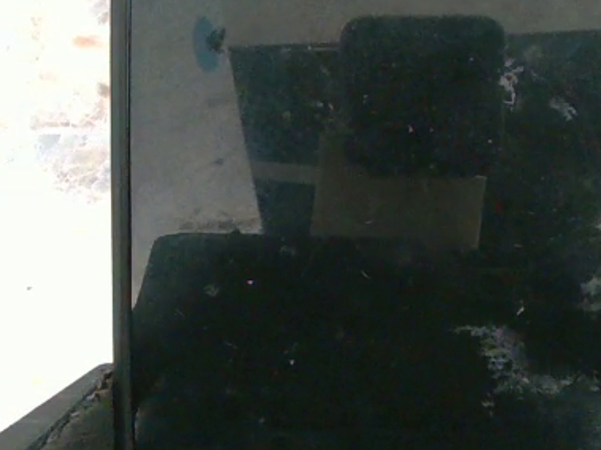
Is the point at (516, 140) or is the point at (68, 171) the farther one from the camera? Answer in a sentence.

The point at (68, 171) is the more distant one.

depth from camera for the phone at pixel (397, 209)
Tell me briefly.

82 mm, roughly.

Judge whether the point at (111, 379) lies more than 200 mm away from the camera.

no

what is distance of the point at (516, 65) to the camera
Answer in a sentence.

The depth is 77 mm.

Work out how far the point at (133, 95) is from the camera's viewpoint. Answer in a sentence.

The camera is 85 mm from the point at (133, 95).

